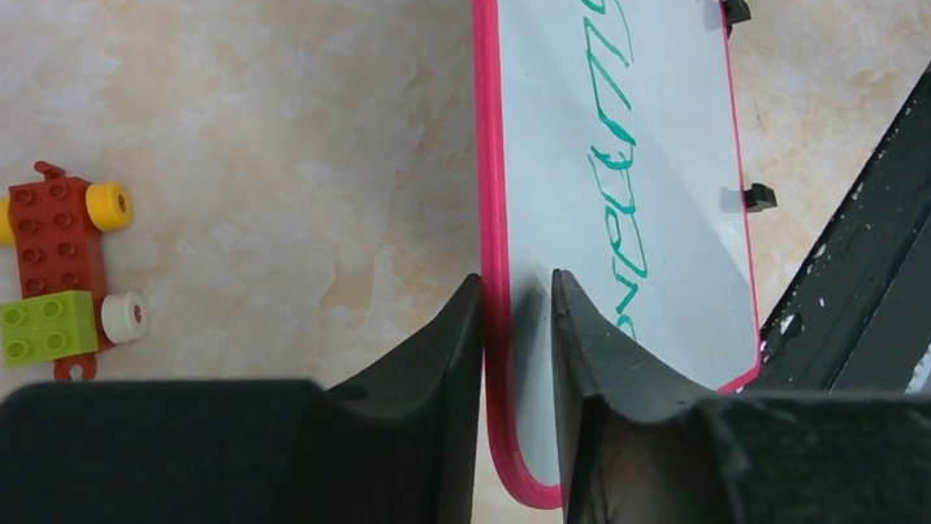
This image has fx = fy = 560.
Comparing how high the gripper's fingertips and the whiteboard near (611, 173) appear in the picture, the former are lower.
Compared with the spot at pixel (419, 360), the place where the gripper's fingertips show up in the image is higher.
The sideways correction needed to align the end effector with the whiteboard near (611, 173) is 33mm right.
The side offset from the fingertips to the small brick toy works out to 223mm left.
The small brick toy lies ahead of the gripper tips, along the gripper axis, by 54mm.
